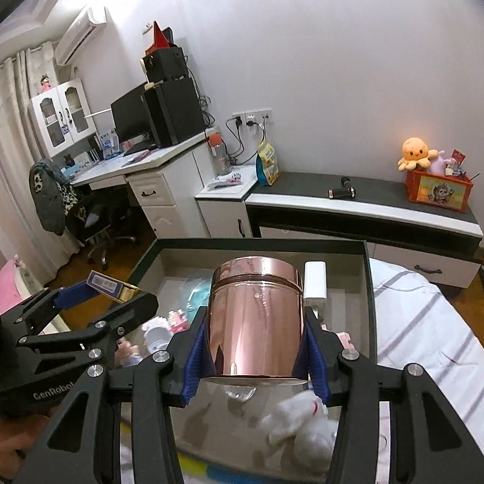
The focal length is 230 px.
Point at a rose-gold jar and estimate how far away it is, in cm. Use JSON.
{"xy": [254, 305], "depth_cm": 9.2}
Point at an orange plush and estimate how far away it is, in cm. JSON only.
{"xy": [416, 153], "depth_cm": 75.4}
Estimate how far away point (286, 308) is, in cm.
9.4
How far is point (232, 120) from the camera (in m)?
1.20
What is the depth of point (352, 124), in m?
0.96
